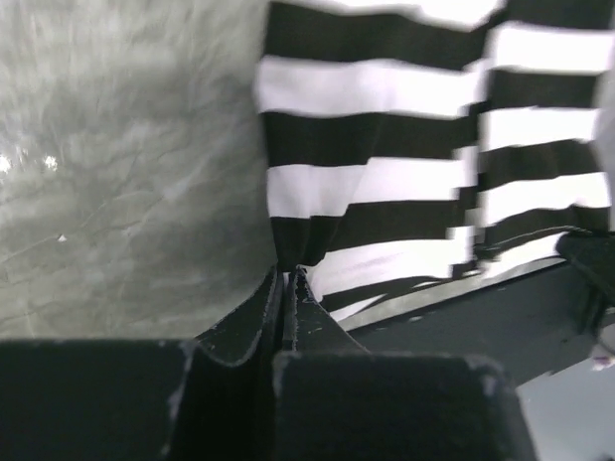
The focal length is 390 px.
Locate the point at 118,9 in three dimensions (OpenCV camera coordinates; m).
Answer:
(-0.058, -0.067, 0.117)

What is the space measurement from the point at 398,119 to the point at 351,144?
27 millimetres

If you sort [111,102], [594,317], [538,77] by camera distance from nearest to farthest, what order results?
1. [111,102]
2. [538,77]
3. [594,317]

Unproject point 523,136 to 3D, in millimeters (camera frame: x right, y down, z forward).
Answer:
(111, -48, 200)

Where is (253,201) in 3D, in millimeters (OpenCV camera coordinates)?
(-22, -12, 162)

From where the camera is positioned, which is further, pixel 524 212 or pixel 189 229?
pixel 524 212

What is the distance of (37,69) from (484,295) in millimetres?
269

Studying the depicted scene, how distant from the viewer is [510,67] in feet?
0.617

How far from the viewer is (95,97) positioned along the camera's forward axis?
123mm

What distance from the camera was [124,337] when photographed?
159mm

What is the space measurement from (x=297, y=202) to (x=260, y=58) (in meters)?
0.055

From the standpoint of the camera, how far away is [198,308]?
0.557 feet

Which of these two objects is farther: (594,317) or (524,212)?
(594,317)

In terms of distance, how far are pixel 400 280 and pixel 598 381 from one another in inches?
16.08

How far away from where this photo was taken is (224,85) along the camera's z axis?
13.9cm

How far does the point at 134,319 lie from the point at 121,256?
0.029 metres

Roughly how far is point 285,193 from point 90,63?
0.078 metres

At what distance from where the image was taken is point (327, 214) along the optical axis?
16.2 cm

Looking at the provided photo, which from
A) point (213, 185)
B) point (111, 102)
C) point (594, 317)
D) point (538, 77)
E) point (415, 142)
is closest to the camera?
point (111, 102)

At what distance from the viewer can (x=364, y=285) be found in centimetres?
18.0

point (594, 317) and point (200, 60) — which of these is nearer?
point (200, 60)

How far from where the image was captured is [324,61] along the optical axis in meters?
0.147

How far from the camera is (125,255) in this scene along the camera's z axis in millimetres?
147
